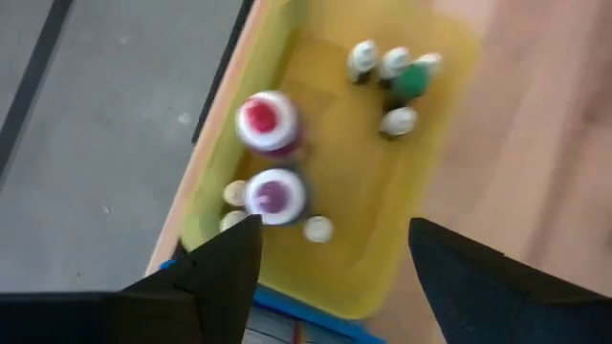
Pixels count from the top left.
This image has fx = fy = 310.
Input: Compared with the jaws, is the red cap seen at (263, 117) on the left or the right?
Output: left
Input: is the pink cap seen at (274, 195) on the gripper's right side
Write 1 for yes and 0 for no.
Output: 0
Input: how much further forward from fingertips to the green-capped bottle seen at (412, 81)
[m] Leave out the unit.
Output: 0.10
Input: To aim at the green-capped bottle seen at (412, 81), where should the TCP go, across and up or down? [m] Leave out the unit. Positive means right and down.
Output: (0.05, -0.05)
